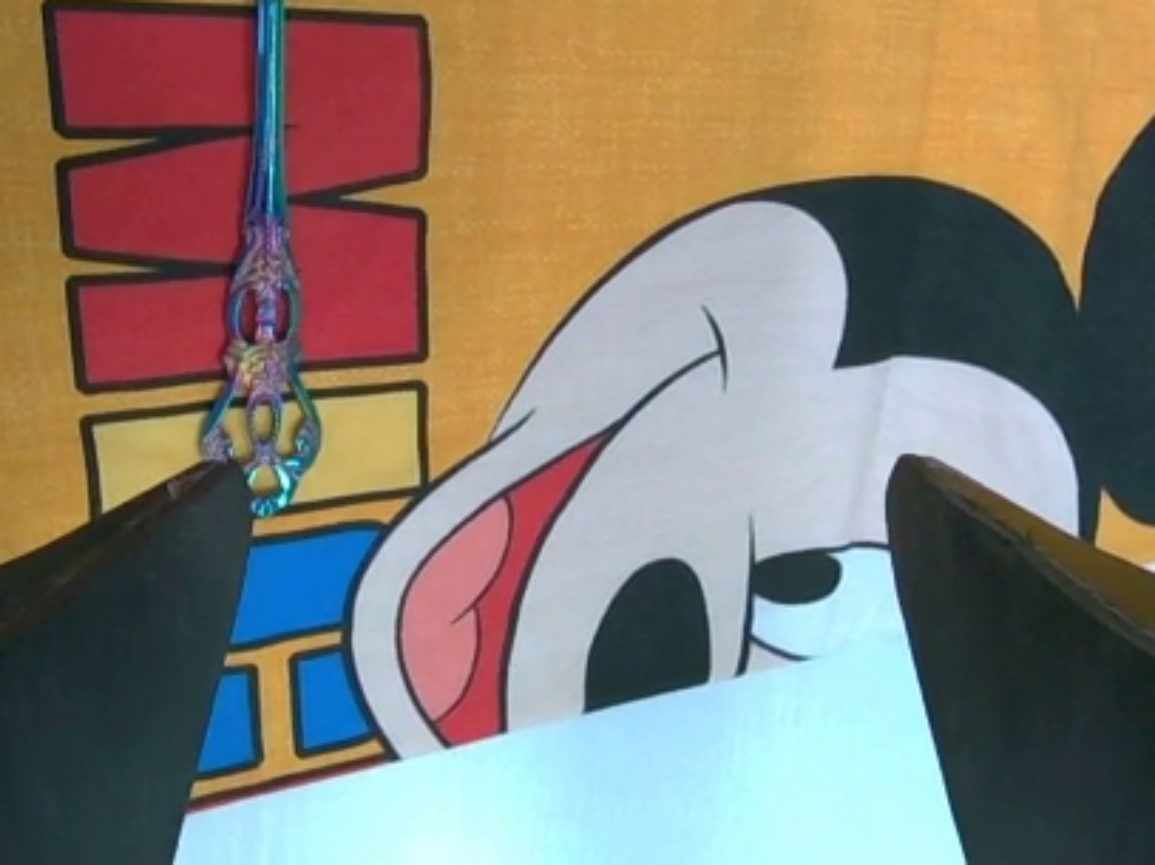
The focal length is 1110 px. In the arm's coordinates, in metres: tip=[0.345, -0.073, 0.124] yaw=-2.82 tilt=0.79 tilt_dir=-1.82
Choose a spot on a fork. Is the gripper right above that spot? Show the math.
Fork: pixel (265, 89)
Spot straight below the gripper: (335, 339)
Offset right in the image: about -0.013 m
Offset up in the image: about 0.053 m
Image right, in the arm's axes = (cos(yaw), sin(yaw)) = (cos(-2.82), sin(-2.82)) = (-0.949, -0.316)
Image up, in the arm's axes = (-sin(yaw), cos(yaw)) = (0.316, -0.949)
Move = offset right * image right + offset up * image up = -0.013 * (-0.949, -0.316) + 0.053 * (0.316, -0.949) = (0.029, -0.046) m
New position = tip + move = (0.345, -0.073) + (0.029, -0.046) = (0.374, -0.119) m
Distance to move = sqrt(0.029^2 + (-0.046)^2) = 0.054 m
Lined up (within 0.02 m)? 0.054 >= 0.02, so no
